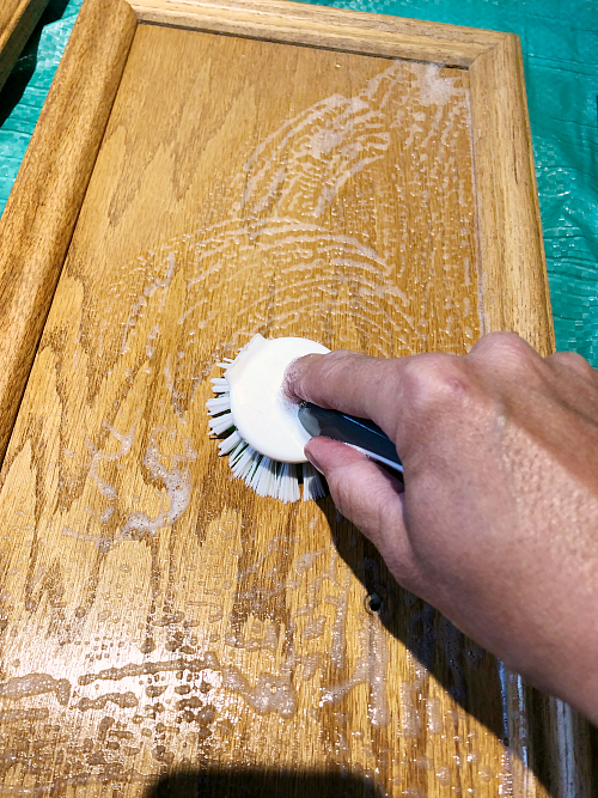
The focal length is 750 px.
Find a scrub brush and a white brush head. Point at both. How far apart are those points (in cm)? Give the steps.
Scrub brush: pixel (280, 421), depth ≈ 33.1 cm
White brush head: pixel (269, 397), depth ≈ 33.6 cm
Difference across the image ≈ 1.2 cm
Depth difference = 33.6 - 33.1 = 0.5 cm
Total distance = √(difference across the image² + depth difference²) = √(1.2² + 0.5²) = 1.3 cm
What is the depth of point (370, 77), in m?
0.426
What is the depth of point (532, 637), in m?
0.222
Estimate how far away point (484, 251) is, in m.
0.388
